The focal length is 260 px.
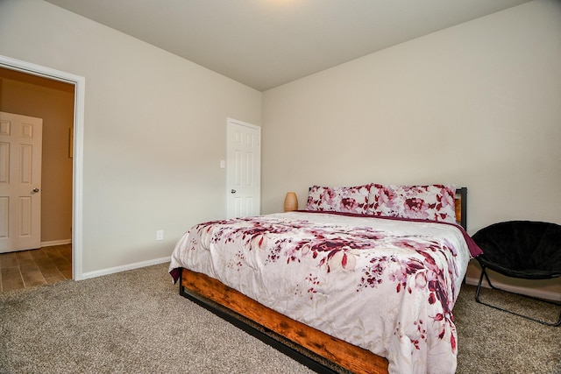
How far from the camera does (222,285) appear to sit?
188cm

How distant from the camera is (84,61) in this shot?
2666 millimetres

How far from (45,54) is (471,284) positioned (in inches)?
188

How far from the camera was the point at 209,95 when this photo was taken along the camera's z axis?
12.5 ft

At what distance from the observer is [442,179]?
281 cm

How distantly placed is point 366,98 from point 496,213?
193 centimetres

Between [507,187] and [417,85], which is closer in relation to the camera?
[507,187]

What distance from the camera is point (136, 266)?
10.0ft

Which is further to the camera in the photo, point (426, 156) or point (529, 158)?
point (426, 156)

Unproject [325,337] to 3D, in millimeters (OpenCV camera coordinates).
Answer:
(229, 766, 1302)

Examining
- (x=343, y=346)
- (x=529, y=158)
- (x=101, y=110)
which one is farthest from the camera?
(x=101, y=110)

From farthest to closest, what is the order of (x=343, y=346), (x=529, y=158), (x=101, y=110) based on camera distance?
(x=101, y=110), (x=529, y=158), (x=343, y=346)

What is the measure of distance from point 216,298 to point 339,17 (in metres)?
2.86

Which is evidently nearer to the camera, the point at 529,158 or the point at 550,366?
the point at 550,366

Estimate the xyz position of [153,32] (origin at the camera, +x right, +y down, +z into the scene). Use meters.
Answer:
(-1.44, -1.75, 2.91)

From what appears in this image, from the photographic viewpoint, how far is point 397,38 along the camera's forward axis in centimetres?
299

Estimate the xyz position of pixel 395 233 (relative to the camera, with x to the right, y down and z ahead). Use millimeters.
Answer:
(806, 325, 1792)

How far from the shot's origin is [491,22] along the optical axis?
255cm

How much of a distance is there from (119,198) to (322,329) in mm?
2685

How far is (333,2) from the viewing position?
239 centimetres

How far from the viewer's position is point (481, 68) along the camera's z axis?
8.50 ft

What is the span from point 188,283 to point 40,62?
2.49m

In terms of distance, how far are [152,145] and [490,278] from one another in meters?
4.02
